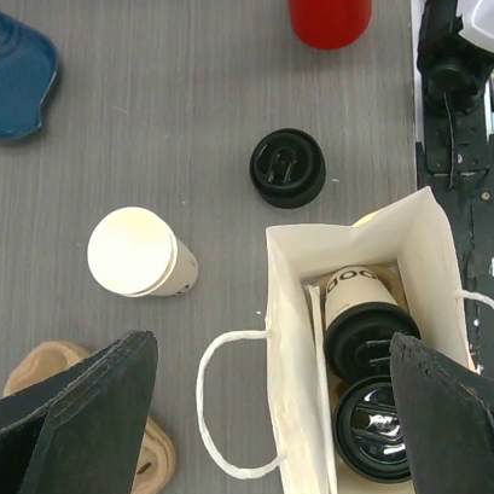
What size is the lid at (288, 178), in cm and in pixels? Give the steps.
Physical span ≈ 9.2 cm
Edge pixels: (288, 128), (288, 208)
Span in the image = 208 - 128 = 80 px
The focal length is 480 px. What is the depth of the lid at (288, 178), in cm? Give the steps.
Depth = focal length * physical span / span in the image = 480 * 9.2 / 80 = 55.2 cm
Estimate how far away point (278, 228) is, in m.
0.303
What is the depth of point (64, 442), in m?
0.085
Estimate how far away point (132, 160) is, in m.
0.630
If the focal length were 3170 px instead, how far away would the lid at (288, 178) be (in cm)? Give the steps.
Depth = focal length * physical span / span in the image = 3170 * 9.2 / 80 = 364.5 cm
